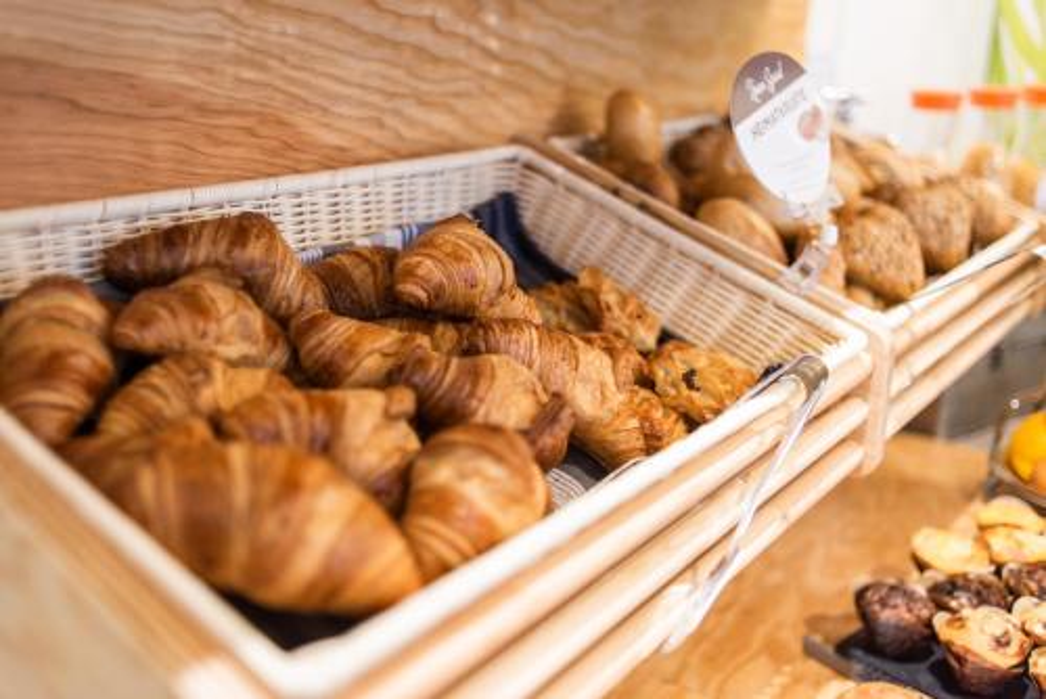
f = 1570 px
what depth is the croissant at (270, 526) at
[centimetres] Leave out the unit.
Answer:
64.6
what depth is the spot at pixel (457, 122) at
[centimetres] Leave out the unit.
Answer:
108.7
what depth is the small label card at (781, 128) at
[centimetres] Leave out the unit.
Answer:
96.9
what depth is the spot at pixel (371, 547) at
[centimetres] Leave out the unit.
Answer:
65.7
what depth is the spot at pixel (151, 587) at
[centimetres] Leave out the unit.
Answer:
64.5
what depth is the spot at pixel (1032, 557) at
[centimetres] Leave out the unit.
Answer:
104.7
